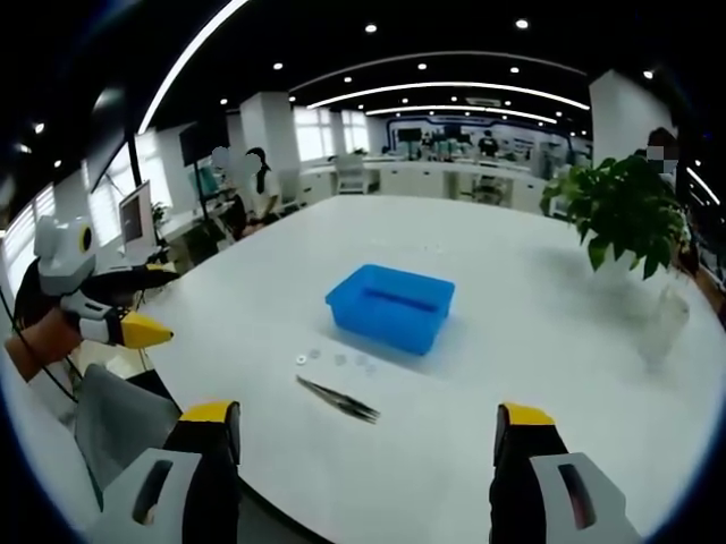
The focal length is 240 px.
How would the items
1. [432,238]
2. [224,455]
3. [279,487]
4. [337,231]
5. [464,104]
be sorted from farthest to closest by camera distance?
[464,104]
[337,231]
[432,238]
[279,487]
[224,455]

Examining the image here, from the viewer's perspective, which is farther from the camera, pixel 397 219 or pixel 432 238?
pixel 397 219

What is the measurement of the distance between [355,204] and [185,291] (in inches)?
30.91

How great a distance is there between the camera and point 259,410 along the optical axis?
0.255 m

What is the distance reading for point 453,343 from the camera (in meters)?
0.323

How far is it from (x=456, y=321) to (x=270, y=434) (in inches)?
12.26

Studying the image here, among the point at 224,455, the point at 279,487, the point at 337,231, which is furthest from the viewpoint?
the point at 337,231

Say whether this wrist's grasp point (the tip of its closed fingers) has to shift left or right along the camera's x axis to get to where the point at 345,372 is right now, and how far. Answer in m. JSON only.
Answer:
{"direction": "left", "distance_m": 0.031}

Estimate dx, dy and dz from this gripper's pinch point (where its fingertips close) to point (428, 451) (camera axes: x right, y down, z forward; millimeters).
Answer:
(60, 103, 77)

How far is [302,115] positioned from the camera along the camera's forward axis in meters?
4.334

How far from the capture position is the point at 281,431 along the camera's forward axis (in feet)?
0.766

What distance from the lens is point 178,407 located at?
0.250 m

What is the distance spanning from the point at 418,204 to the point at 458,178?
262.3 centimetres

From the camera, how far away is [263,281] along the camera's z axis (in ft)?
1.728

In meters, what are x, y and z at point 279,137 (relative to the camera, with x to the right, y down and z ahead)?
(-1.543, -2.760, 3.444)

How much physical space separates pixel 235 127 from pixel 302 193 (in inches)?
91.70

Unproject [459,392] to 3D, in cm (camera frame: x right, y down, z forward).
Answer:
(11.3, 12.2, 25.7)

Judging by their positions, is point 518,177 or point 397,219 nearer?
point 397,219

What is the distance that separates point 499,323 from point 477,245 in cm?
31.2

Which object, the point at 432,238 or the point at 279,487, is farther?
the point at 432,238

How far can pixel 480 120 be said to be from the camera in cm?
403.6

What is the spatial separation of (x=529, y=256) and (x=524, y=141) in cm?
537.9

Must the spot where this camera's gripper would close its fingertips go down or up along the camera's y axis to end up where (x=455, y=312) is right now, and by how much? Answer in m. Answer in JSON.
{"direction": "up", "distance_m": 0.028}

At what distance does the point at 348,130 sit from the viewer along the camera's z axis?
16.749 ft

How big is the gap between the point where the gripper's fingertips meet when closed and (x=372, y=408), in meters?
0.148

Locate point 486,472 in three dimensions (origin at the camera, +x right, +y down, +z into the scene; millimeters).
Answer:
(121, 182, 169)

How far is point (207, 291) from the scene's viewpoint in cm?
52.2
